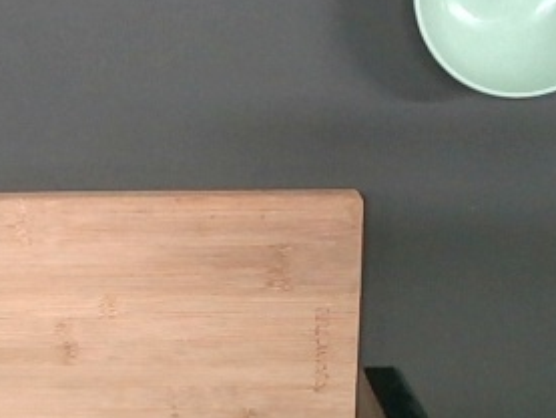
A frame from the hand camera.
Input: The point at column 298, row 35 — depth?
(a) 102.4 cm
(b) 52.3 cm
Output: b
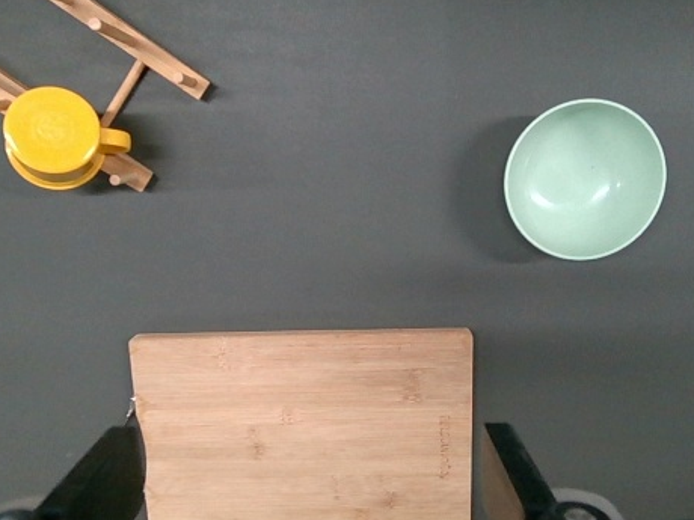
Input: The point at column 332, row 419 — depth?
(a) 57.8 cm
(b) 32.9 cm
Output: a
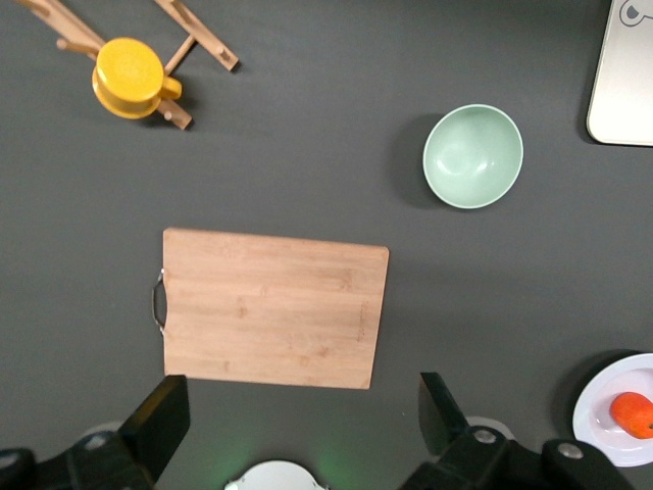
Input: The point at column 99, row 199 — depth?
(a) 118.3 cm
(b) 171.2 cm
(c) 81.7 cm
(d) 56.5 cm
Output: d
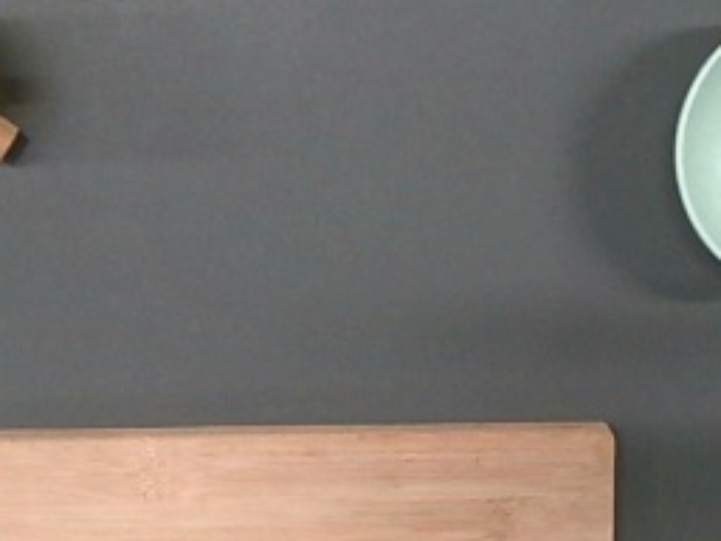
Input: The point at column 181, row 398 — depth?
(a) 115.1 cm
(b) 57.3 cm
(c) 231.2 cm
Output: b
